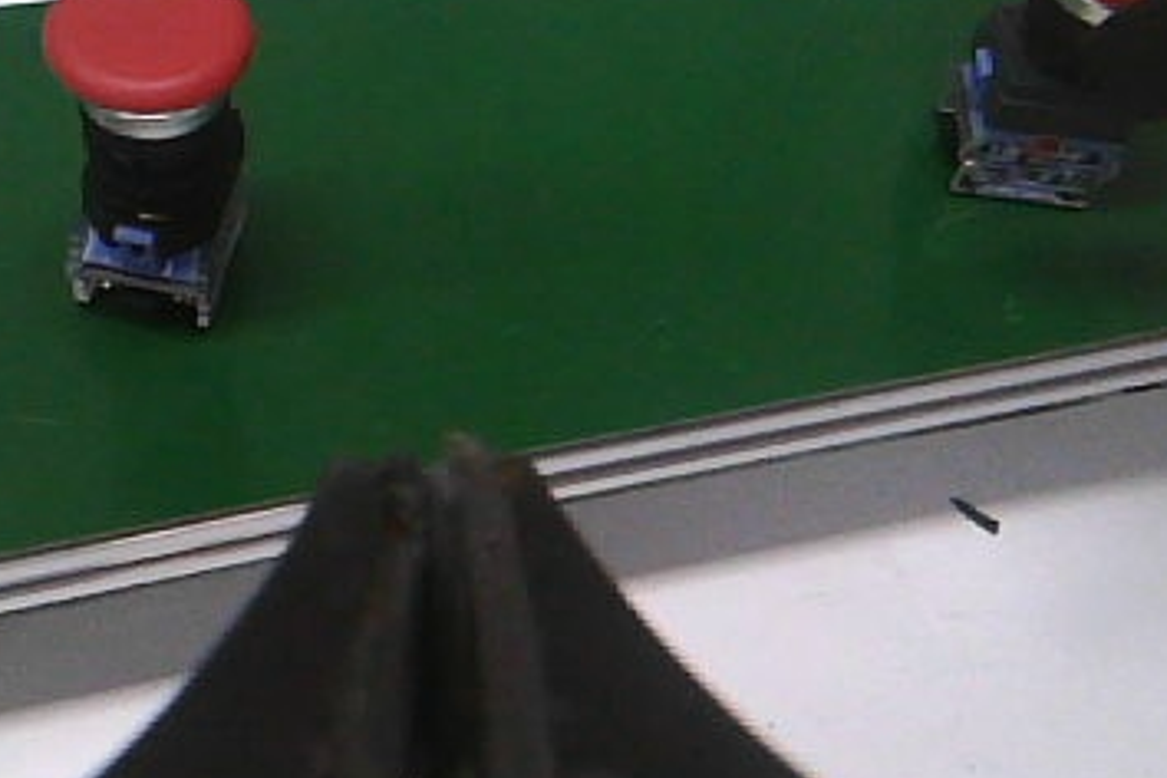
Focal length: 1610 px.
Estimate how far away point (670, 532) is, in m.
0.401
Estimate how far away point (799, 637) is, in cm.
38.6
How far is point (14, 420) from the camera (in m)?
0.325
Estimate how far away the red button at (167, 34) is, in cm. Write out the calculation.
True size ≈ 3.8 cm
Opposite edges: (44, 34), (255, 34)
Apparent size = 255 - 44 = 211 px
Depth = focal length × true size / apparent size = 1610 × 3.8 / 211 = 29.0 cm
